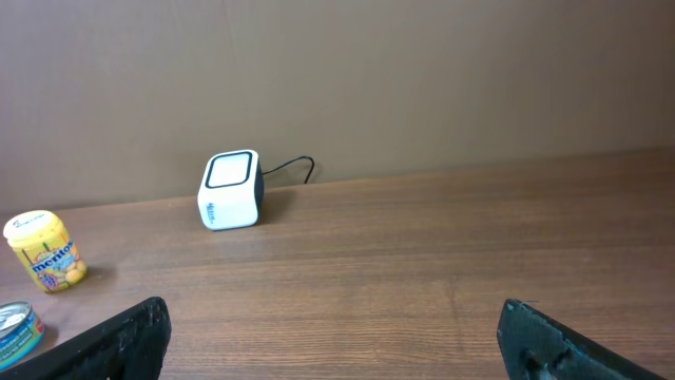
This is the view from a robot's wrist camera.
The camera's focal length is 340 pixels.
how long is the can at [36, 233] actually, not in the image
About 111 millimeters
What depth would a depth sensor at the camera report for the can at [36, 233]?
About 419 millimeters
